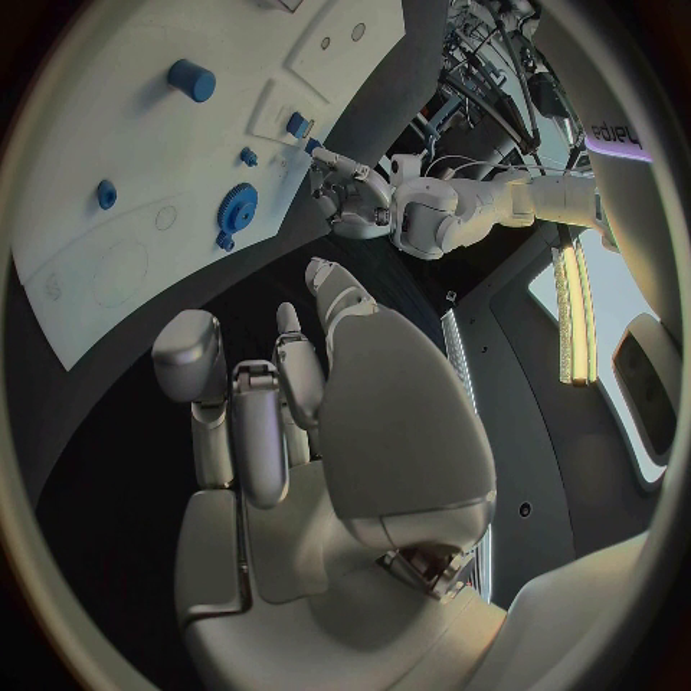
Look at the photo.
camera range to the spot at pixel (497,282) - 216 cm
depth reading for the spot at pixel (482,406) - 151 cm
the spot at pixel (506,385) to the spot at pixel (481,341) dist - 68 cm
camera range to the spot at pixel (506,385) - 139 cm
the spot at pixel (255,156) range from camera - 17 cm
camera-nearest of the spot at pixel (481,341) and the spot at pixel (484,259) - The spot at pixel (481,341)
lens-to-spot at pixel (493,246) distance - 222 cm
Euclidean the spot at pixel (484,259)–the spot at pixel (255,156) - 330 cm
